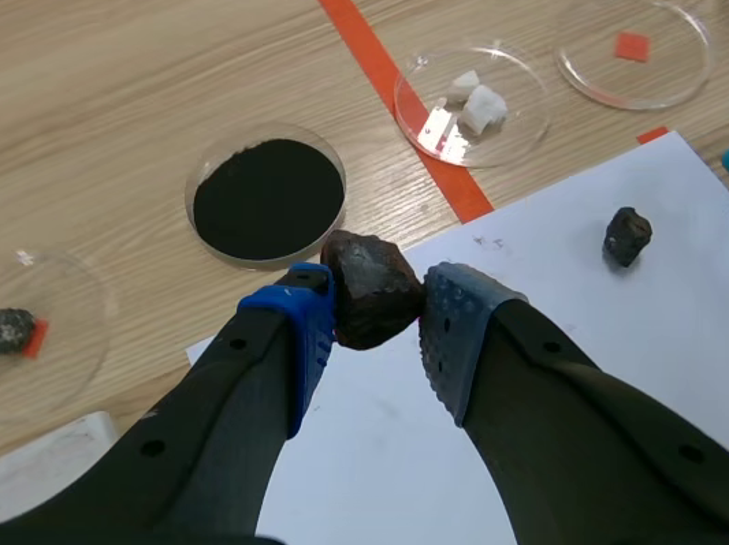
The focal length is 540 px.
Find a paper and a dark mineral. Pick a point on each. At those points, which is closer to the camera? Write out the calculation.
Paper: pixel (683, 327), depth ≈ 26.0 cm
Dark mineral: pixel (369, 283), depth ≈ 13.5 cm
Depths: 13.5 < 26.0
Closer: dark mineral
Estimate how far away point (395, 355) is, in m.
0.26
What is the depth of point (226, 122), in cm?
32.5
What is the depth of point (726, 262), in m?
0.27
